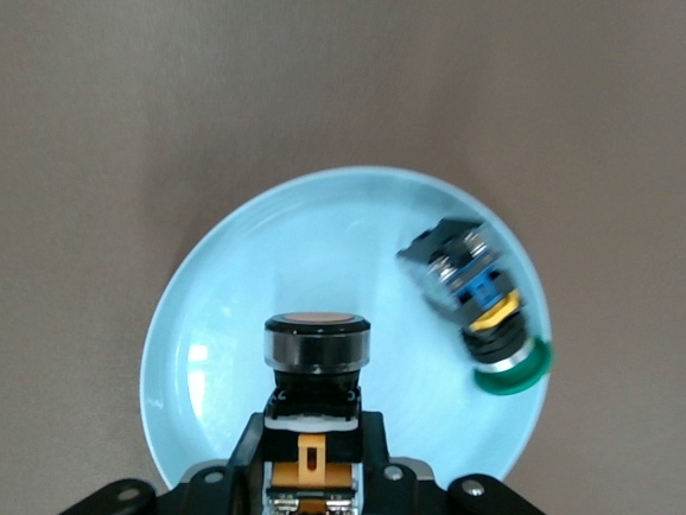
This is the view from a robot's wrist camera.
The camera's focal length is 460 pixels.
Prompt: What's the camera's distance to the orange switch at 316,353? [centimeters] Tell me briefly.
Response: About 13.8 centimeters.

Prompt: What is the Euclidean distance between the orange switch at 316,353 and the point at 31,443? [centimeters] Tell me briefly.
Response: Best guess: 14.5 centimeters.

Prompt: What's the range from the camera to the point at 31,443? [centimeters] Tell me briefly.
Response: Approximately 19.3 centimeters.

